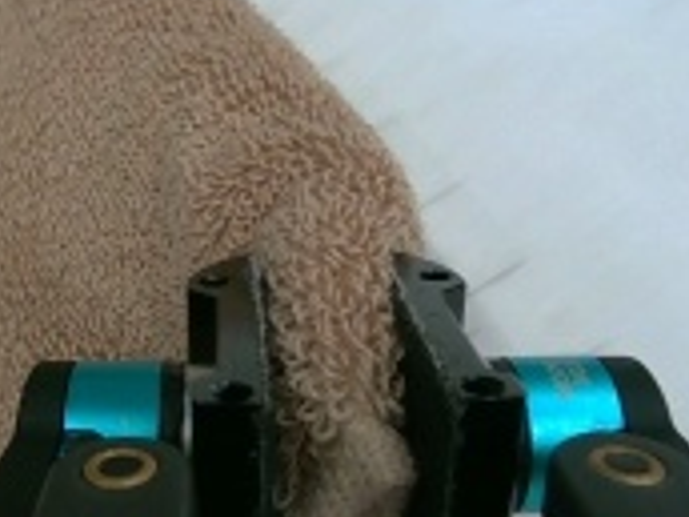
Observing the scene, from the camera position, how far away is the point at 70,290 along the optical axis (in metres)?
0.134

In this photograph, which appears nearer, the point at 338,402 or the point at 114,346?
the point at 338,402

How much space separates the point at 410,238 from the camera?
0.113 m

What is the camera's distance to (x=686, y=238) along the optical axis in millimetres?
157

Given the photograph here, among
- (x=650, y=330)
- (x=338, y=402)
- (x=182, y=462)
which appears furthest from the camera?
(x=650, y=330)

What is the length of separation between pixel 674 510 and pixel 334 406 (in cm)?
3.5

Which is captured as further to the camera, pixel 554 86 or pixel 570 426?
pixel 554 86

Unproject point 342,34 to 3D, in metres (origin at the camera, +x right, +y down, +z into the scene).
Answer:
(-0.001, -0.046, 0.184)

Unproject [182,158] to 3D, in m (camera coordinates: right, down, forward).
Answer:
(-0.024, -0.015, 0.128)

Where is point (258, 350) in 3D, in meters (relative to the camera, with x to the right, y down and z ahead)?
(-0.009, 0.009, 0.085)

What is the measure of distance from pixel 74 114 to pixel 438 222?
0.224 feet

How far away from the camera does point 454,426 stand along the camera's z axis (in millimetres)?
79

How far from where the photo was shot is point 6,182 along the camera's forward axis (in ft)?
0.501

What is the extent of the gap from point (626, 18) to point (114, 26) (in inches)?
3.98

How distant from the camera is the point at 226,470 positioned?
7.7cm

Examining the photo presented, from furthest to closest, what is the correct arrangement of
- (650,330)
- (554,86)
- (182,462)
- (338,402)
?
(554,86), (650,330), (338,402), (182,462)

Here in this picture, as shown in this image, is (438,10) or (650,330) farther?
(438,10)

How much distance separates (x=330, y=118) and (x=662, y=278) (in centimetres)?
6.6

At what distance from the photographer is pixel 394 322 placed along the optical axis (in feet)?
0.320

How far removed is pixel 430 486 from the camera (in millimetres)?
84

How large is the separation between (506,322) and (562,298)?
1.0 centimetres

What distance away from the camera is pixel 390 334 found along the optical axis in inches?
3.80

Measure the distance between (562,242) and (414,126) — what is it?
0.118ft
